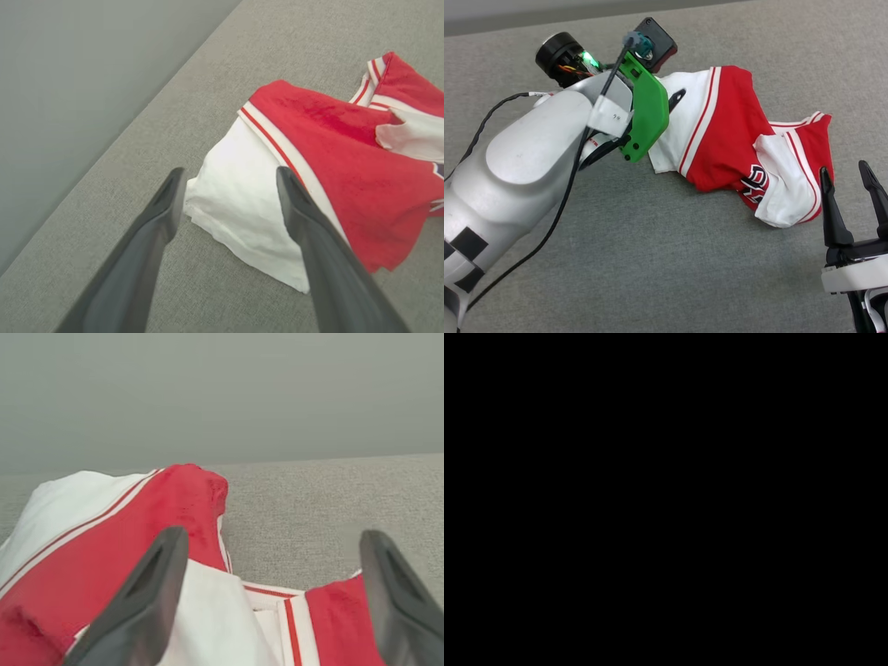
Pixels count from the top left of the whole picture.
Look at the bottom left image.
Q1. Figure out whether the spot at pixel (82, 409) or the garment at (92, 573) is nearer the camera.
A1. the garment at (92, 573)

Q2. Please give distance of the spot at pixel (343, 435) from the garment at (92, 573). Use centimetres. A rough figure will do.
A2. about 52 centimetres

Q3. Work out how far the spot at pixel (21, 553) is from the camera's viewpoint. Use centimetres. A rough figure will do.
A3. about 26 centimetres

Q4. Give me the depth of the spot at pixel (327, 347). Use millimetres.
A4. about 582 millimetres

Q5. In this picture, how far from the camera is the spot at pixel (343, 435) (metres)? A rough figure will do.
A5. about 0.65 metres

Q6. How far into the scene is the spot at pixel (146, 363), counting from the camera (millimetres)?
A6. about 627 millimetres

